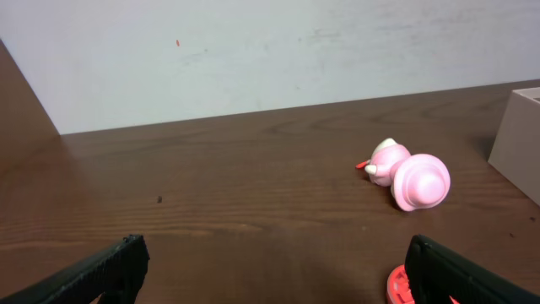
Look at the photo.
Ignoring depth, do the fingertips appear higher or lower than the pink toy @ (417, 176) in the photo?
Lower.
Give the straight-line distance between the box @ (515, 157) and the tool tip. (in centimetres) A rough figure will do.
37 centimetres.
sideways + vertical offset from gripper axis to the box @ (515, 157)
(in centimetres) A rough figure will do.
Right: 29 centimetres, down: 7 centimetres.
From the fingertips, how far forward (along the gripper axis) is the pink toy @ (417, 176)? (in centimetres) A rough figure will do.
18 centimetres.
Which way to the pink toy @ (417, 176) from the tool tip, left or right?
Right.
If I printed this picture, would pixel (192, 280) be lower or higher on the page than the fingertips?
Lower.
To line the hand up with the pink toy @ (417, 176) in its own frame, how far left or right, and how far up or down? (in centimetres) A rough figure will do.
Right: 16 centimetres, down: 8 centimetres.
